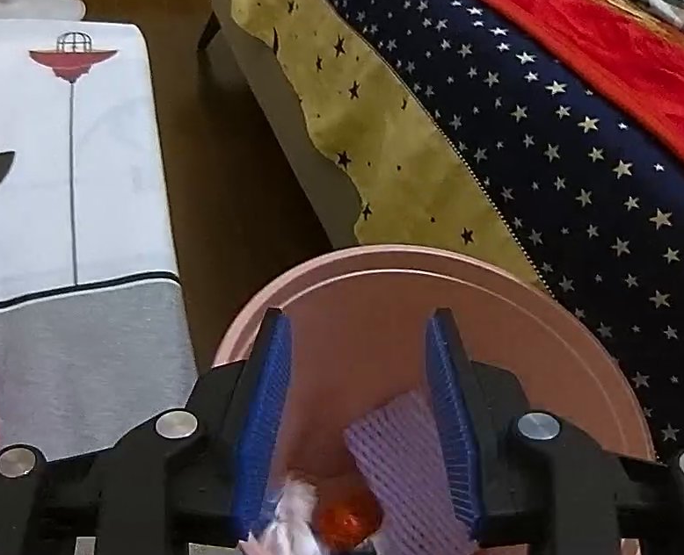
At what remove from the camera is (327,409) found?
1.387 ft

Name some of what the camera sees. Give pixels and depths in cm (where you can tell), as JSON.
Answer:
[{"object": "pink trash bin", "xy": [380, 270], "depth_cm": 33.6}, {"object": "purple foam net", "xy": [406, 472]}, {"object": "low table", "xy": [37, 106], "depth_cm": 33.3}]

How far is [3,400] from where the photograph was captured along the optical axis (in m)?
0.199

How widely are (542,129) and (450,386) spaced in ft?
0.934

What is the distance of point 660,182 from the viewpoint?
269 millimetres

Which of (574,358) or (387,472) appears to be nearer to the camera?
(574,358)

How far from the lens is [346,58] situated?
528mm

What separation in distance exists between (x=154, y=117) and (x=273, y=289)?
0.555ft

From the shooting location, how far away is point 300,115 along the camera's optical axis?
661 mm

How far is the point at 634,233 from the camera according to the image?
0.921 feet

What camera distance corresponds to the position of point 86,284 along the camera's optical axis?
0.826 feet

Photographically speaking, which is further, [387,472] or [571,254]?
[387,472]

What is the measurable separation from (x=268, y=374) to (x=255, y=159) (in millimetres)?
937

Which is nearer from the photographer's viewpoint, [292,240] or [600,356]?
[600,356]

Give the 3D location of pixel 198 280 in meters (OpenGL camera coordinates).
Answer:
(-0.209, -0.008, -0.772)

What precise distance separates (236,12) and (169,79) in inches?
15.87

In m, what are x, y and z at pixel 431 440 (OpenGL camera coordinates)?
(0.067, -0.128, -0.404)

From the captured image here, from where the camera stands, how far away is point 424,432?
408mm
